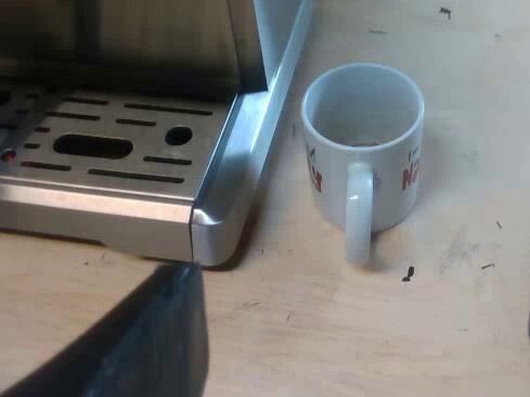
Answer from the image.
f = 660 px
Prompt: Planning a pinch grasp: is the white mug narrower than the 40 mm finger gap? (yes/no)
Response: No.

Prompt: What would a ruler say the white mug is, lengthwise?
Response: 137 mm.

